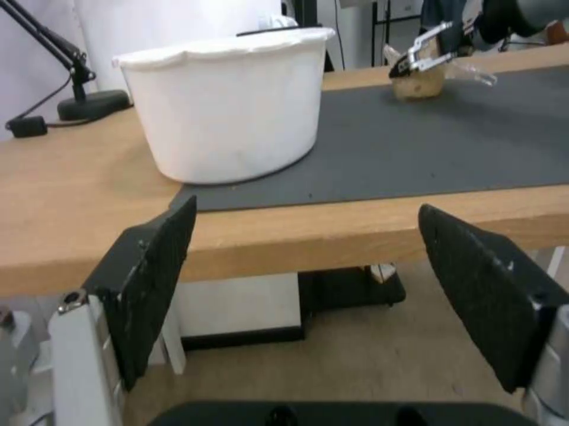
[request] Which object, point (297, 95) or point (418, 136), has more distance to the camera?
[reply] point (418, 136)
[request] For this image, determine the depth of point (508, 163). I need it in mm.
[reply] 266 millimetres
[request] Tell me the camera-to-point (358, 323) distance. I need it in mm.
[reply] 1176 millimetres
